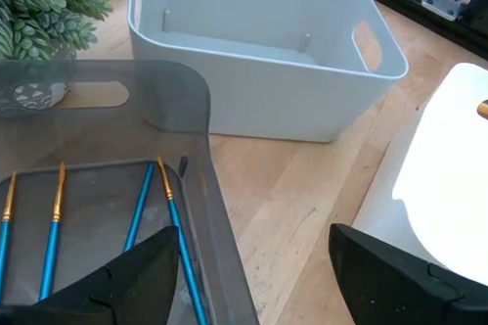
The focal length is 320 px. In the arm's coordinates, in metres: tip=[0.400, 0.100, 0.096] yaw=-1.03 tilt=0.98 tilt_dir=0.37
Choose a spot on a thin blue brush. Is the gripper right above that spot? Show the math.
Thin blue brush: at (191, 278)
Going straight down, the gripper lands at: (199, 303)
Error right in the picture ≈ -0.007 m
Error up in the picture ≈ 0.014 m
Picture right, in the arm's axes = (cos(yaw), sin(yaw)) = (cos(-1.03), sin(-1.03)) = (0.515, -0.857)
Picture up, in the arm's axes = (-sin(yaw), cos(yaw)) = (0.857, 0.515)
Move = error right × picture right + error up × picture up = -0.007 × (0.515, -0.857) + 0.014 × (0.857, 0.515) = (0.008, 0.013) m
Target = tip + move = (0.400, 0.100) + (0.008, 0.013) = (0.408, 0.113) m
Length of the move = √(0.008² + 0.013²) = 0.015 m
Lined up (within 0.02 m)? 0.015 < 0.02, so yes
